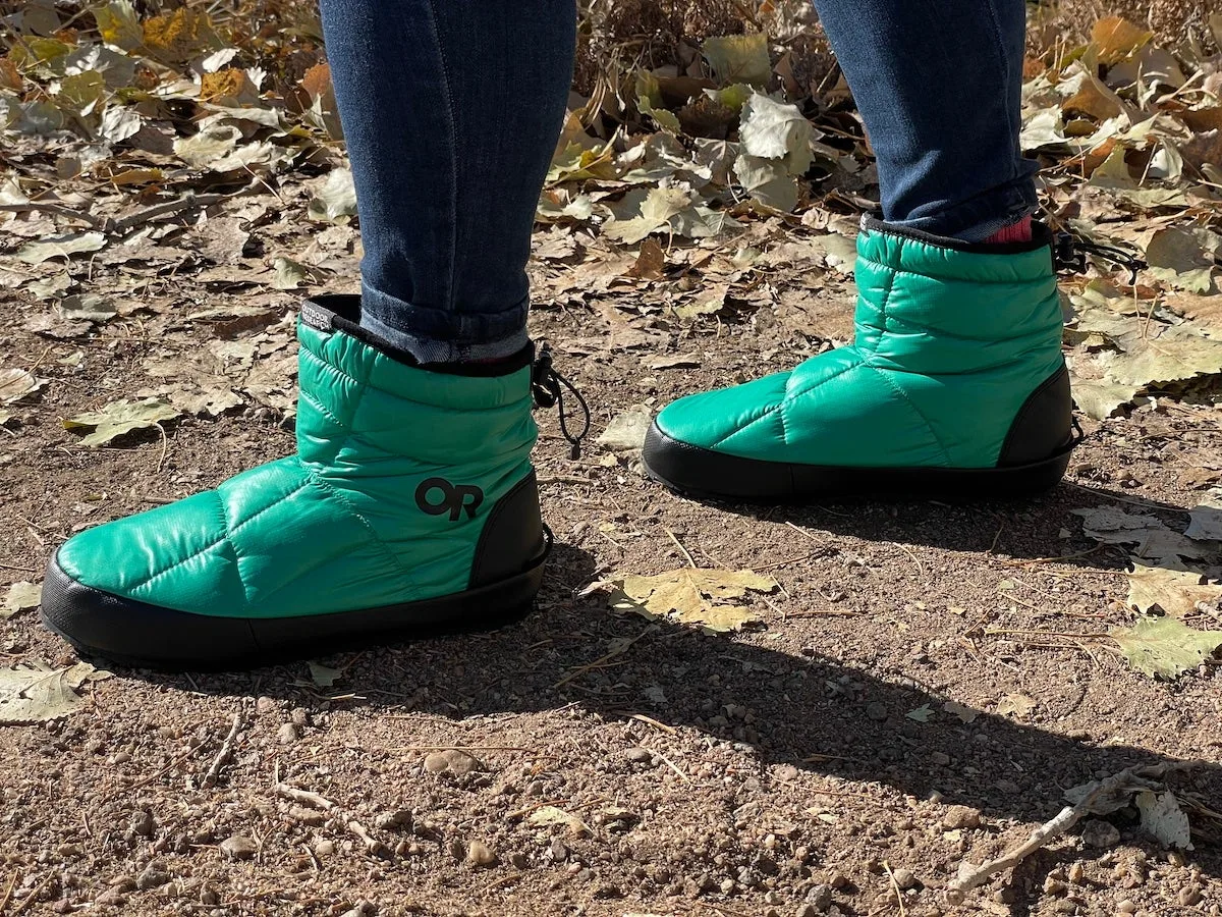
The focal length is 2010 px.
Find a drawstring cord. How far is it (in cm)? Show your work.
Position in the image: (555, 396)
Edges: (539, 349), (580, 456)
Size in pixels = sqrt((580 - 539)^2 + (456 - 349)^2) = 115 px
Physical size: about 6.8 cm
Distance from the camera = focal length * physical size / size in pixels = 2010 * 6.8 / 115 = 118.9 cm
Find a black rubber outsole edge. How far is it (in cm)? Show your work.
Position in the image: (273, 634)
Edges: (45, 626), (533, 607)
Size in pixels = sqrt((533 - 45)^2 + (626 - 607)^2) = 488 px
Physical size: about 28.1 cm
Distance from the camera = focal length * physical size / size in pixels = 2010 * 28.1 / 488 = 115.7 cm
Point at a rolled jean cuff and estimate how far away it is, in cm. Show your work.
Position in the image: (444, 329)
Edges: (360, 317), (528, 340)
Size in pixels = sqrt((528 - 360)^2 + (340 - 317)^2) = 170 px
Physical size: about 9.4 cm
Distance from the camera = focal length * physical size / size in pixels = 2010 * 9.4 / 170 = 111.1 cm
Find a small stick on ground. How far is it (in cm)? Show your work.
Position in the image: (1046, 832)
Edges: (946, 897), (1168, 764)
Size in pixels = sqrt((1168 - 946)^2 + (897 - 764)^2) = 259 px
Physical size: about 13.4 cm
Distance from the camera = focal length * physical size / size in pixels = 2010 * 13.4 / 259 = 104.0 cm
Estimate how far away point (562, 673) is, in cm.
118.2
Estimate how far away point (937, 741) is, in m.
1.130
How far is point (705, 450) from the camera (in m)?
1.367
